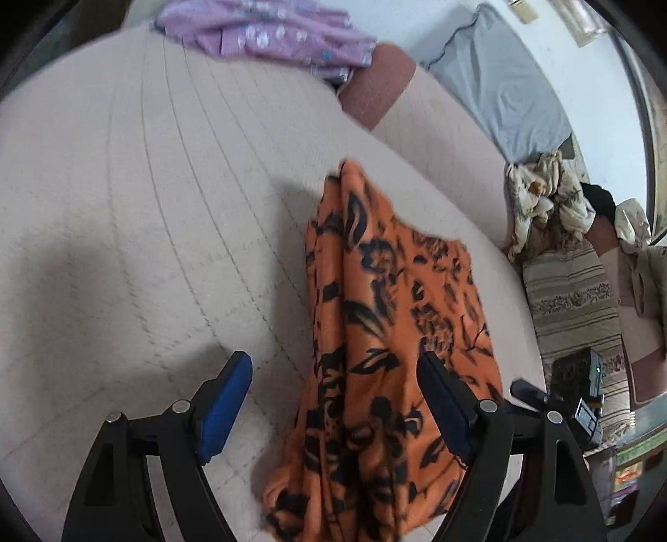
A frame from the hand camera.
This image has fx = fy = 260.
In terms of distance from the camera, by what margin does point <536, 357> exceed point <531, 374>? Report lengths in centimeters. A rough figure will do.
8 cm.
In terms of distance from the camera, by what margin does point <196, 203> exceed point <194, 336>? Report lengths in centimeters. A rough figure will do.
4 cm.
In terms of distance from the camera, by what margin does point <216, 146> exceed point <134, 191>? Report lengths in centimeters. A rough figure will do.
6 cm.
